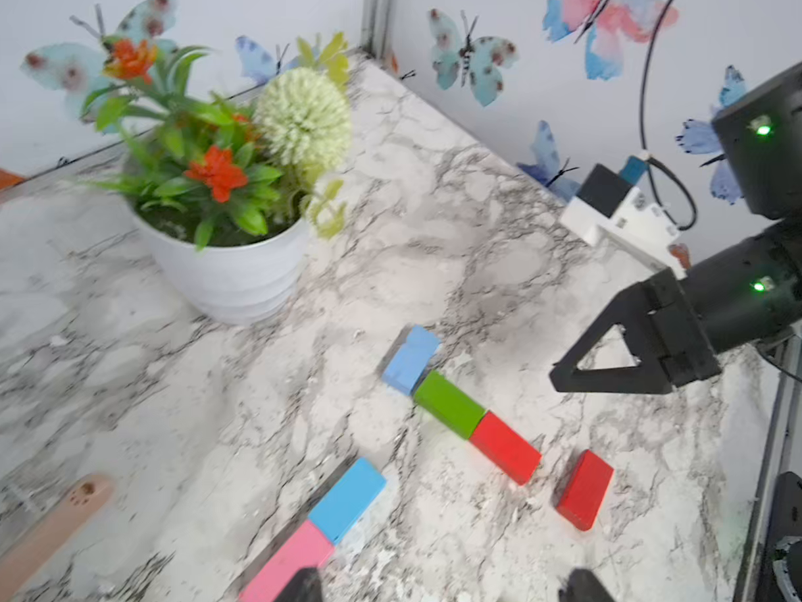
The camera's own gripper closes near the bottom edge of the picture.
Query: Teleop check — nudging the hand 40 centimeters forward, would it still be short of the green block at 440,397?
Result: No
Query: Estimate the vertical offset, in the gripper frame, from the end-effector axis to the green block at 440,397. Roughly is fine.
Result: The up/down move of the end effector in its own frame that lines it up with the green block at 440,397 is 14 centimeters down.
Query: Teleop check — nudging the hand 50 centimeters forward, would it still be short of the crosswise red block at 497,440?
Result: No
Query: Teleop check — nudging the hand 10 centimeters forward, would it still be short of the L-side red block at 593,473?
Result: Yes
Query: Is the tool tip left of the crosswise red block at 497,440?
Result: Yes
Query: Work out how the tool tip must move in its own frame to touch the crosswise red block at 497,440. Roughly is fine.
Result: You'd move 5 centimeters to the right, 17 centimeters down and 25 centimeters forward.
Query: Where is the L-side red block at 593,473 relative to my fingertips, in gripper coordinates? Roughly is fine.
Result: The hand-frame displacement from the fingertips to the L-side red block at 593,473 is 14 centimeters to the right, 20 centimeters down and 24 centimeters forward.
